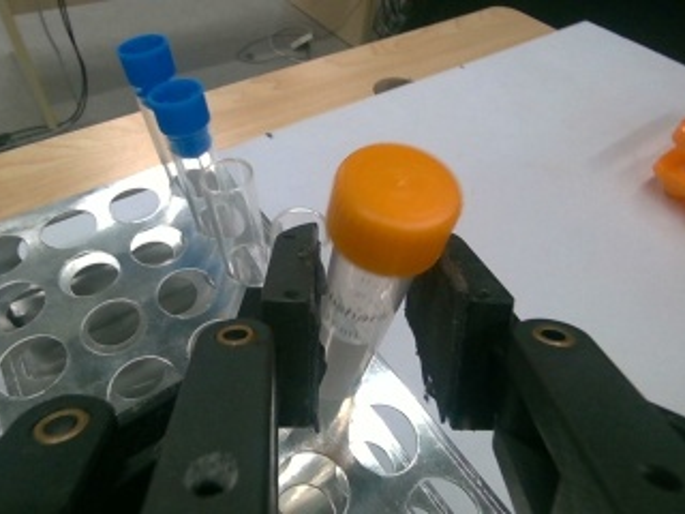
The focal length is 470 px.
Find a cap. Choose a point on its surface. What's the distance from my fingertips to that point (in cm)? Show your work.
Where the fingertips would meet: pixel (357, 265), depth ≈ 11.2 cm
Cap: pixel (144, 50), depth ≈ 14.0 cm
Ahead = object depth - fingertip depth = 14.0 - 11.2 = 2.8 cm
Right of the fingertips ≈ -6.2 cm
Down from the fingertips ≈ -6.5 cm
Total distance = sqrt(ahead^2 + right^2 + down^2) = sqrt(2.8^2 + (-6.2)^2 + (-6.5)^2) = 9.4 cm
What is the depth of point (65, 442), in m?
0.055
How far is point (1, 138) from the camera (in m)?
1.370
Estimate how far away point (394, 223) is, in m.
0.080
